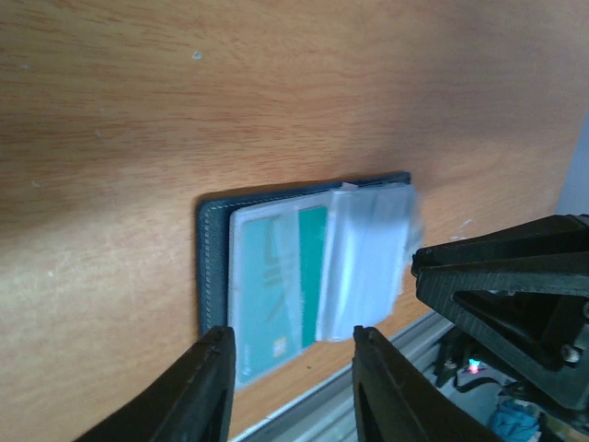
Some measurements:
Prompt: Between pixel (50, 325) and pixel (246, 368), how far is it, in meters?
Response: About 0.092 meters apart.

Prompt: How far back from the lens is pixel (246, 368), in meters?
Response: Pixel (246, 368) sits about 0.180 meters away.

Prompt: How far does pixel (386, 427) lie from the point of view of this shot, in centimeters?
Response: Pixel (386, 427) sits about 6.2 centimeters away.

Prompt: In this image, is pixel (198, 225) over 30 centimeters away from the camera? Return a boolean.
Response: False

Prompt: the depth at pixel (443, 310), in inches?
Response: The depth is 6.4 inches.

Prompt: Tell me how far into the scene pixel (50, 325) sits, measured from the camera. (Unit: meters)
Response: Pixel (50, 325) sits about 0.122 meters away.

